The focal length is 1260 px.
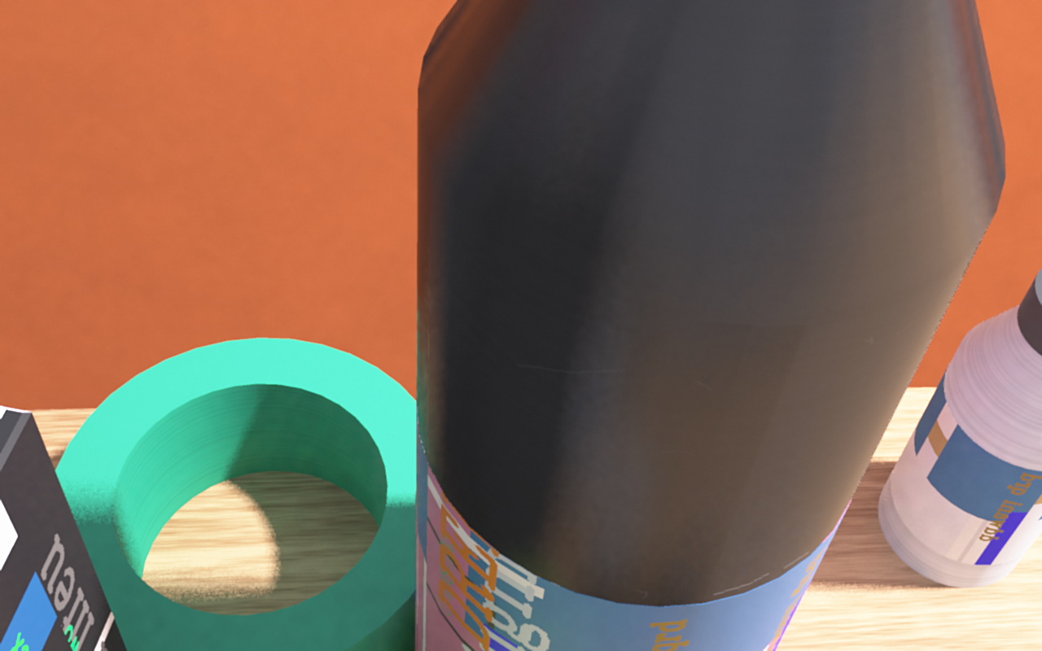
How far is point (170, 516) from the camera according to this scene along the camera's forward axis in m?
0.399

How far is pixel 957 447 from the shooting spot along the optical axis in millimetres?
363

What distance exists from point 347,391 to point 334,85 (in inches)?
13.62

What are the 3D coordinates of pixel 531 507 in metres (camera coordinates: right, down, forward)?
(0.002, 0.030, 0.207)

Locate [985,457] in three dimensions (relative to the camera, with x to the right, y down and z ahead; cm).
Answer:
(13.2, 3.7, 35.6)

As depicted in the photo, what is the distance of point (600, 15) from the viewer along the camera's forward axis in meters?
0.153

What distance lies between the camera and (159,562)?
39.0cm

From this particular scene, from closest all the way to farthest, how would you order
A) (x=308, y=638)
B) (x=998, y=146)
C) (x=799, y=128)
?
(x=799, y=128) → (x=998, y=146) → (x=308, y=638)

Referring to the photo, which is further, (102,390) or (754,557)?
(102,390)

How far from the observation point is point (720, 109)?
150 mm

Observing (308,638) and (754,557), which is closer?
(754,557)

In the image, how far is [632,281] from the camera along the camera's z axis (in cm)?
16.0

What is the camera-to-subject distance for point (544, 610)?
23.0cm

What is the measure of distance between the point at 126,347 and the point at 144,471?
0.495m

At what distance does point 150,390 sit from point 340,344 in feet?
1.590

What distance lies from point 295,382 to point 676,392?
22.5cm

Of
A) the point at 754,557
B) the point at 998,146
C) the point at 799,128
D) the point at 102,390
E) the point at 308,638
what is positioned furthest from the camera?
the point at 102,390

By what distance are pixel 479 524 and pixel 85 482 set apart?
0.563 feet

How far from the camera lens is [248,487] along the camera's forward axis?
1.343 feet

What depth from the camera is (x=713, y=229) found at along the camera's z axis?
156mm

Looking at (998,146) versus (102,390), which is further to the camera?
(102,390)

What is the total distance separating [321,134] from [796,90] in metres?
0.586

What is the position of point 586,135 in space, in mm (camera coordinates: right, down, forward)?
(8, -24, 157)
